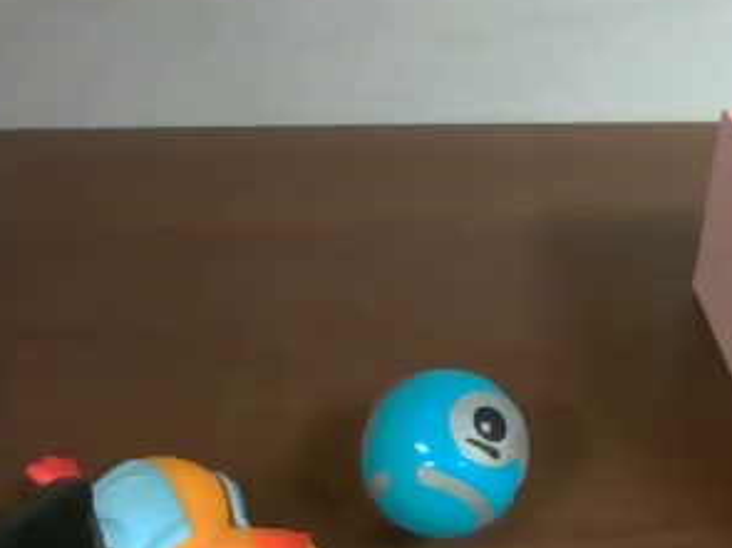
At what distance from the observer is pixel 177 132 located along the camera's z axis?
62.7cm

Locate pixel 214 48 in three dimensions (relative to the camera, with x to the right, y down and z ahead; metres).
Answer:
(-0.107, -0.164, 0.598)

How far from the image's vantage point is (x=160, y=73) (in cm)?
61.3

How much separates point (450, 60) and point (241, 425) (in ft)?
1.11

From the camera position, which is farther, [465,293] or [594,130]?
[594,130]

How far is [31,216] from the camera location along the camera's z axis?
1.733 feet

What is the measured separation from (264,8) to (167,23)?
0.07 m

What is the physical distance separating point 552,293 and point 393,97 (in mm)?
250

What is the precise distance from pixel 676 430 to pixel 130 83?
0.47 meters

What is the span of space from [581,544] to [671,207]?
267 millimetres

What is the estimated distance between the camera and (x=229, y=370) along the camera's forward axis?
1.270 ft

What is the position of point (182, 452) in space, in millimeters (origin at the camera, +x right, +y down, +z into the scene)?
(-72, 72, 347)

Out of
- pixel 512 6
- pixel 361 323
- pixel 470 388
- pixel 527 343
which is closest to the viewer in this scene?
pixel 470 388

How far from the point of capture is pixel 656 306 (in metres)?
0.40

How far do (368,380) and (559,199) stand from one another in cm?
20.2

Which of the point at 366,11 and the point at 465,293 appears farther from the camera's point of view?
the point at 366,11

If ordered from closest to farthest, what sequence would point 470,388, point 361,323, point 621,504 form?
point 470,388, point 621,504, point 361,323

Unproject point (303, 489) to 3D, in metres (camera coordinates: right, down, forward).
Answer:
(-0.022, 0.083, 0.323)

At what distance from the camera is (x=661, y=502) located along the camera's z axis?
297 millimetres

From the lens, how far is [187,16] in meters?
0.59

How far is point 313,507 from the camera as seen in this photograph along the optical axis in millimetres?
315

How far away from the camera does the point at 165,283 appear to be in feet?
1.48

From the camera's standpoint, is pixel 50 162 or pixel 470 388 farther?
pixel 50 162
